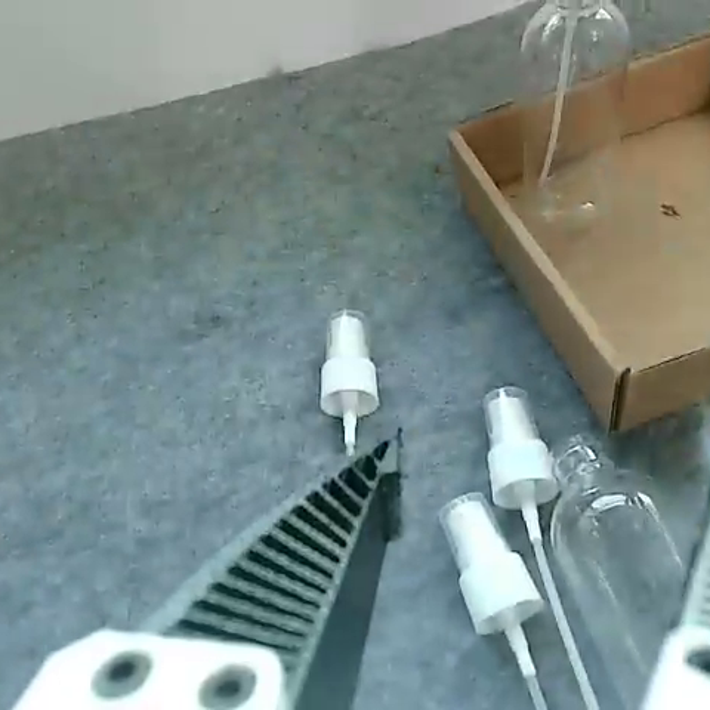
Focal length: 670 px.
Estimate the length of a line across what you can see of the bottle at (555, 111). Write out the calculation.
Real size ≈ 4.3 cm
Opposite edges: (521, 111), (620, 113)
Apparent size = √((620 − 521)² + (113 − 111)²) = 99 px
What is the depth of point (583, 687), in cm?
20.4
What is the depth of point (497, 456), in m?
0.24
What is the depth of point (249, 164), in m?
0.38
